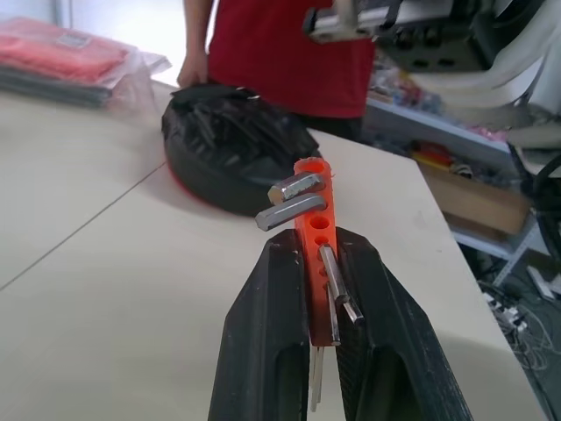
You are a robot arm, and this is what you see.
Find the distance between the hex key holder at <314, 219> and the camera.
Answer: Somewhere near 8 centimetres.
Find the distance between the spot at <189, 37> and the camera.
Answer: Somewhere near 78 centimetres.
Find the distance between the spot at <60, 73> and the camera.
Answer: Somewhere near 45 centimetres.
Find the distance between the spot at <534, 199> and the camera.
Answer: Somewhere near 23 centimetres.
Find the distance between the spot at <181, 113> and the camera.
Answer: Somewhere near 40 centimetres.
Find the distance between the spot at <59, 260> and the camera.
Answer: Somewhere near 25 centimetres.
